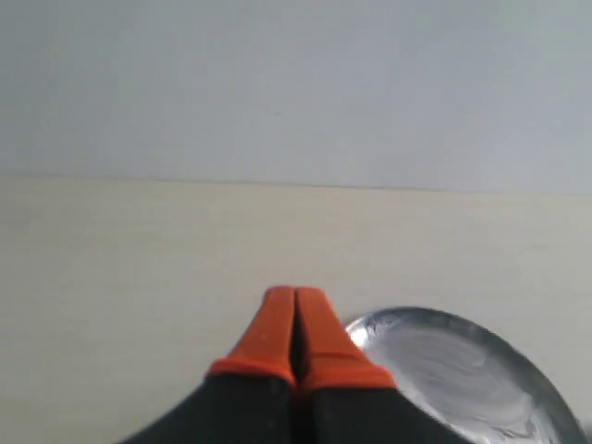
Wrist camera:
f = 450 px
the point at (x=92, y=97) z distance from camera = 57 centimeters
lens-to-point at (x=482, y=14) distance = 59 centimeters
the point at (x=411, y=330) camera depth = 51 centimeters
